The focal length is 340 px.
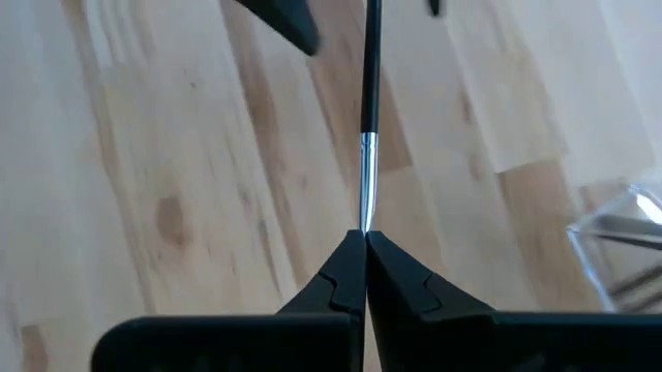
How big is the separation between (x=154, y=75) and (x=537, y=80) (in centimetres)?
23.7

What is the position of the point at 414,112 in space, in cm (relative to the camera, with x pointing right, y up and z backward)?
(4.7, 4.5, -20.2)

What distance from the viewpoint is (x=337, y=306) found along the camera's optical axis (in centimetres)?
6.1

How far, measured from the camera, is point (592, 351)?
1.39 inches

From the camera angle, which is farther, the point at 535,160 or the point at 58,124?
the point at 58,124

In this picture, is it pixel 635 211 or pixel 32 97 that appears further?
pixel 32 97

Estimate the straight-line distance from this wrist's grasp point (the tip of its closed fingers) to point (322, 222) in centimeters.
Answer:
9.4

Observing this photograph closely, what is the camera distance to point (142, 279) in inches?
8.10

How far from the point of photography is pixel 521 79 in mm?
198

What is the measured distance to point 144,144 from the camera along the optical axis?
0.211 m

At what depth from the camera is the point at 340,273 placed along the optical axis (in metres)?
0.075

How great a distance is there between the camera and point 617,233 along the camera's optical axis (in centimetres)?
18.9

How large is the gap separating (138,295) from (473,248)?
205mm

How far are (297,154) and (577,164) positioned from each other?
0.540 ft

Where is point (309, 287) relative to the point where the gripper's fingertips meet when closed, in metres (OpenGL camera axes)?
(-0.016, -0.002, 0.041)

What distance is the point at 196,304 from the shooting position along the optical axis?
0.666ft

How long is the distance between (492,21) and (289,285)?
0.202 m

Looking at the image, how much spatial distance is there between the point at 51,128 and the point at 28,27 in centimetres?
7.1

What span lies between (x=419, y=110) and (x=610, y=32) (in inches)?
4.77

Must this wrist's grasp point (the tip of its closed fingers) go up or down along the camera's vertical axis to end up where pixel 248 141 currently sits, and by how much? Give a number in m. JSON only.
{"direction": "up", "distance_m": 0.047}

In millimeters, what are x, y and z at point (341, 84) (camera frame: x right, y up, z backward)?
(3, 63, -206)

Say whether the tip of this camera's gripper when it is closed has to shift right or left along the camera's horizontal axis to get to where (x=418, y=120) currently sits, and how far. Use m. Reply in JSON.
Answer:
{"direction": "right", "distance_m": 0.038}

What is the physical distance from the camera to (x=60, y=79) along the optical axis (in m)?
0.217

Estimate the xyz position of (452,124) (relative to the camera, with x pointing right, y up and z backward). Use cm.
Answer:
(6.9, 3.7, -20.0)
